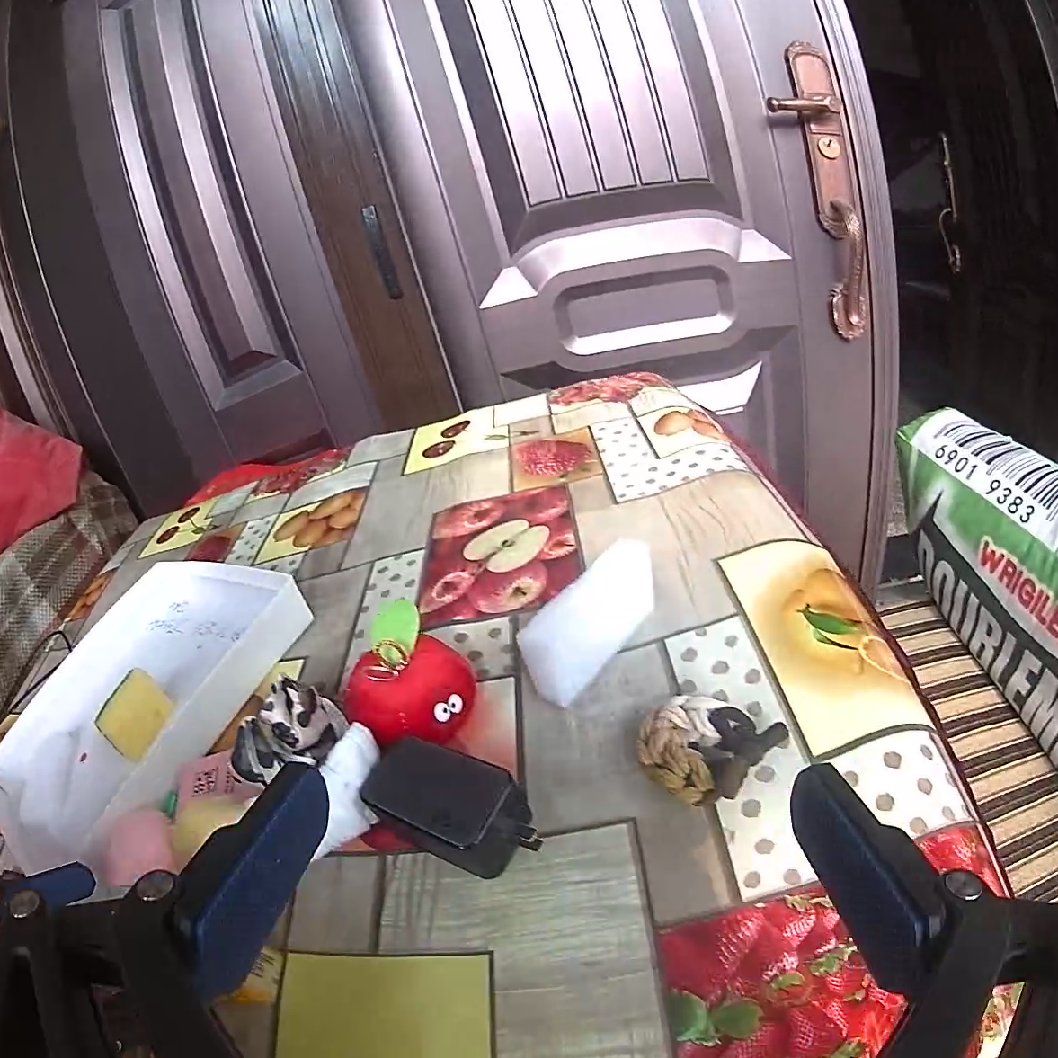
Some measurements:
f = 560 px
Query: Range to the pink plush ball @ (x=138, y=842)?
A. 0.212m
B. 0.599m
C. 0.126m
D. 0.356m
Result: A. 0.212m
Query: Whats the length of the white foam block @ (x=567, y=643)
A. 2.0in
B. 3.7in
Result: B. 3.7in
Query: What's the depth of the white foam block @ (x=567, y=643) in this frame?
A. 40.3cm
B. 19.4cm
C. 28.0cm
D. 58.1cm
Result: C. 28.0cm
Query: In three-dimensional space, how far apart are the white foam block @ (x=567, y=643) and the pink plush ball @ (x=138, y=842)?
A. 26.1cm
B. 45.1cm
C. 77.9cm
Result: A. 26.1cm
